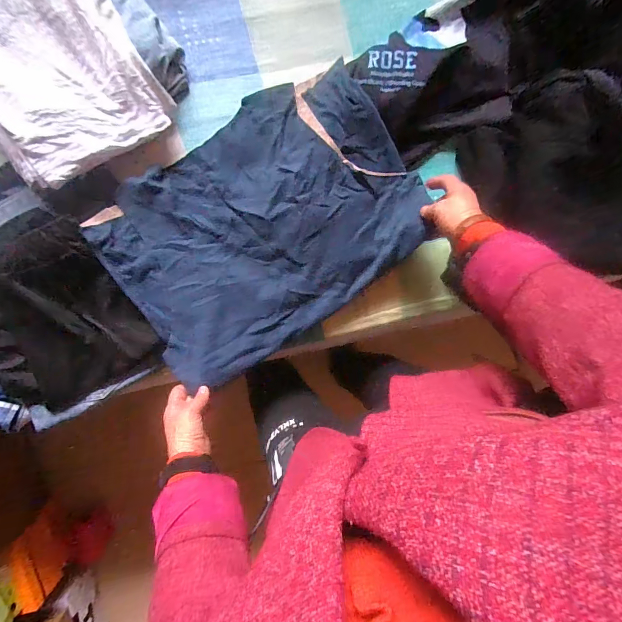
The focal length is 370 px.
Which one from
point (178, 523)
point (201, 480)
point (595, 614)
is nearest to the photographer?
point (595, 614)

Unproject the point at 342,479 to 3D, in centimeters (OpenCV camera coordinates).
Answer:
(1.4, 7.7, 16.9)

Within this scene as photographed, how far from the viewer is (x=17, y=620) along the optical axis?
38.54 inches

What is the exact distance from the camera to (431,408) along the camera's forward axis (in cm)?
32.6

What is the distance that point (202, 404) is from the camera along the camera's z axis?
20.48 inches

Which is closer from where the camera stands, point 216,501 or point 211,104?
point 216,501

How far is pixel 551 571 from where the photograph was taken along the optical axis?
3.84 inches

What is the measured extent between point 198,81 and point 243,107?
0.241ft

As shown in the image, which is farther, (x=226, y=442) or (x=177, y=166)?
(x=226, y=442)

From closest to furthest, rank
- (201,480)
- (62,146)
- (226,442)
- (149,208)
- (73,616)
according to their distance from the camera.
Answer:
(201,480), (62,146), (149,208), (226,442), (73,616)

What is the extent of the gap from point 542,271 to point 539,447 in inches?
11.27

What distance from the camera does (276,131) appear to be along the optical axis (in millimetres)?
565

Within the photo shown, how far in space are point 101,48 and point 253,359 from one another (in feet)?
1.552

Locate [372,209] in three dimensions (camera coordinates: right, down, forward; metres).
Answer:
(0.099, -0.162, 0.585)

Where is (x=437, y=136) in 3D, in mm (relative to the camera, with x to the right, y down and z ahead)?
(206, -283, 598)

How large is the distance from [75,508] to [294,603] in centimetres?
132.6

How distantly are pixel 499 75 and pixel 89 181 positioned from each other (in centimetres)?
63.5

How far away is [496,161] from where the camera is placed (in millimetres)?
604

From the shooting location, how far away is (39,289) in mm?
534

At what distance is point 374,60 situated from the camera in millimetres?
546

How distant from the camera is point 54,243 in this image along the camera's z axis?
1.686 feet

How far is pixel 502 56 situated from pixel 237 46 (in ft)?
1.325

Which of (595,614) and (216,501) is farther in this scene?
(216,501)
